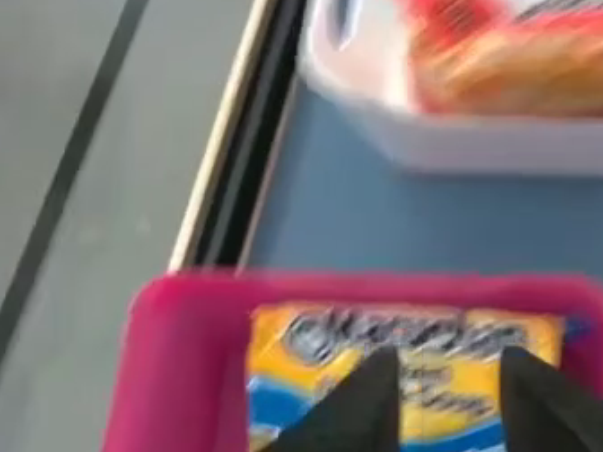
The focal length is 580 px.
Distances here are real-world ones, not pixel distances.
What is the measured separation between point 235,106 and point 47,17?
1.810m

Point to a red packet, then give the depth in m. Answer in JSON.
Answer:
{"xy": [573, 29], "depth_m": 0.171}

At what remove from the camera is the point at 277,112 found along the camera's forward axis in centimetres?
32.9

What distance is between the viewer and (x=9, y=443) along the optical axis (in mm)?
1418

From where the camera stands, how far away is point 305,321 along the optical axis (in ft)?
0.765

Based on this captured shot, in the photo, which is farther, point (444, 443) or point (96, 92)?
point (96, 92)

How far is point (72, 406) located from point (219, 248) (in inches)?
49.30

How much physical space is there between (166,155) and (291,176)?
128.3 centimetres

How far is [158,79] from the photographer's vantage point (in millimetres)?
1649

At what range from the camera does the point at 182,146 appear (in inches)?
60.62

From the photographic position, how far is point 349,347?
0.737 feet

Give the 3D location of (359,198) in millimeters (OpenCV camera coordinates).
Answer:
(30, -14, 294)

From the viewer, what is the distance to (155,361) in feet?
0.805

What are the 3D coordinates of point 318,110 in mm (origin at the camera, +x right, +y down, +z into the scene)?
(11, -62, 324)

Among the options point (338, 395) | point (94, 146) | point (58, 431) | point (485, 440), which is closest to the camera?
point (338, 395)

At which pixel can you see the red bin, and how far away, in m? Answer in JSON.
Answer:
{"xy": [178, 372], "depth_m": 0.253}

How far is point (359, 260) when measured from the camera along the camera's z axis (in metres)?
0.281

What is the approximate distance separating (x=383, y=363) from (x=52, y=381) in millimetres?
1498

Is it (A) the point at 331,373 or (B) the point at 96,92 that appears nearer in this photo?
(A) the point at 331,373
